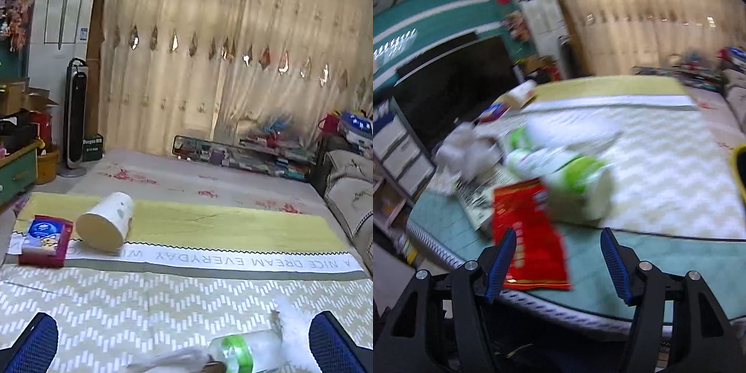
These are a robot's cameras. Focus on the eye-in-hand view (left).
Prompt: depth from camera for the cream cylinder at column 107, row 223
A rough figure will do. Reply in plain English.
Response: Maybe 43 centimetres.

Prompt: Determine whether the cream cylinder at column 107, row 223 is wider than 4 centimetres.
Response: yes

